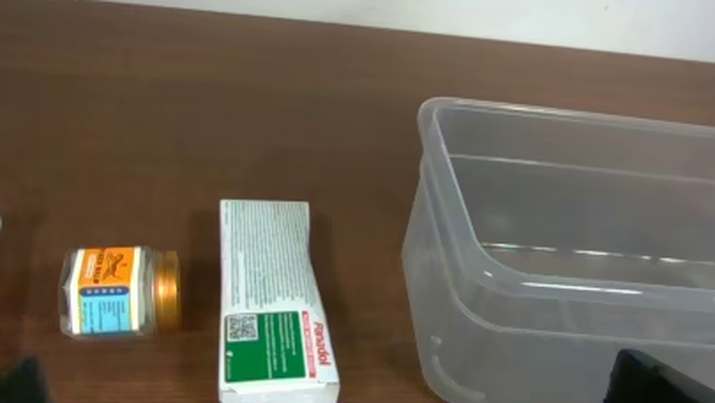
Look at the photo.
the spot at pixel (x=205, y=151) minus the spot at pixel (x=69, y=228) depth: 0.08m.
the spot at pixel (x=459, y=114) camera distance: 0.30m.
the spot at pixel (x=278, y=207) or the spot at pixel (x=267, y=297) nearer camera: The spot at pixel (x=267, y=297).
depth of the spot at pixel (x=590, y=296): 0.22m.
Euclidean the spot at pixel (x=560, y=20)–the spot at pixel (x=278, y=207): 0.46m.
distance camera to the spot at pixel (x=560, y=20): 0.64m.
